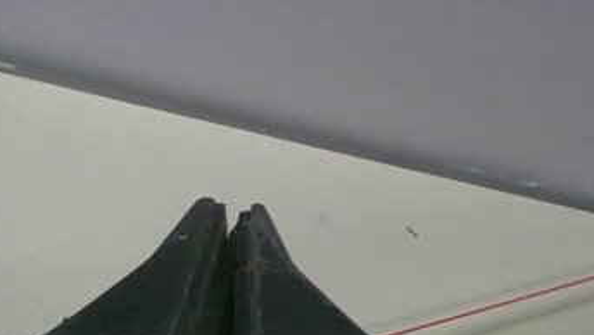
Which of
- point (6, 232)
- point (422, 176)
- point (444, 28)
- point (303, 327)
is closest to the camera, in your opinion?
point (303, 327)

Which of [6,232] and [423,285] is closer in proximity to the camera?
[6,232]

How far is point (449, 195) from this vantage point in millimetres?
709

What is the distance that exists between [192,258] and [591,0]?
535mm

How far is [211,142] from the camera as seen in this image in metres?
0.647

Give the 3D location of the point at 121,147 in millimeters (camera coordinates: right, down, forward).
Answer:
(-145, -17, 612)

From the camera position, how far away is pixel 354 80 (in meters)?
0.638

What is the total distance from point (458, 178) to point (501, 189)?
47mm

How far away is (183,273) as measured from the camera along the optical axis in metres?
0.102

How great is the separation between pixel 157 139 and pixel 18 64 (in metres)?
0.137

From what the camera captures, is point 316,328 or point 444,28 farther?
point 444,28

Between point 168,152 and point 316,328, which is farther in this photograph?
point 168,152

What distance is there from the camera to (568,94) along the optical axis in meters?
0.650

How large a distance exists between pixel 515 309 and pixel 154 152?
330mm

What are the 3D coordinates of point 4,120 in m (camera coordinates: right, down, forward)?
(-0.235, -0.038, 0.587)

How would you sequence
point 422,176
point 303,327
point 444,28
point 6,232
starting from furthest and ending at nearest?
point 422,176 > point 444,28 > point 6,232 > point 303,327

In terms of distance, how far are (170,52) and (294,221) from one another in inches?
6.87

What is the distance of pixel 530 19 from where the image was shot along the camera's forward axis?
58.3 cm

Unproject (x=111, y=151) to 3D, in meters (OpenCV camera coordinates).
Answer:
(-0.152, -0.014, 0.605)

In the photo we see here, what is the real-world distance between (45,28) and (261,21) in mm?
176

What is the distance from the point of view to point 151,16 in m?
0.583

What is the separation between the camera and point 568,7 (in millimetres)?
574

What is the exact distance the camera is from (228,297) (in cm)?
10.4
